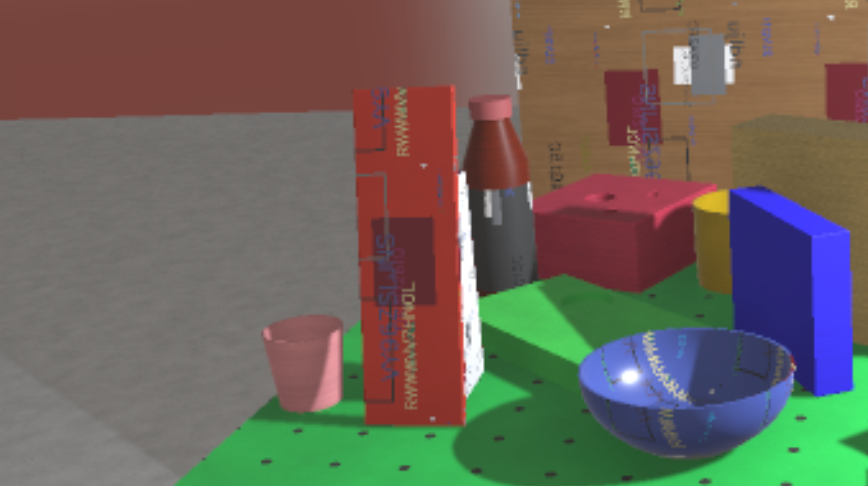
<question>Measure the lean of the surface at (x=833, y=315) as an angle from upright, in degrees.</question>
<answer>0 degrees</answer>
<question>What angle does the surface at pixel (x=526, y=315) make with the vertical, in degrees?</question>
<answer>90 degrees</answer>
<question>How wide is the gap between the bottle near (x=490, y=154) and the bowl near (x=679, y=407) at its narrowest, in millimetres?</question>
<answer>196 mm</answer>
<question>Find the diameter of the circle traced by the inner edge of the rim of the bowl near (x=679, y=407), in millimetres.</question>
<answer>113 mm</answer>
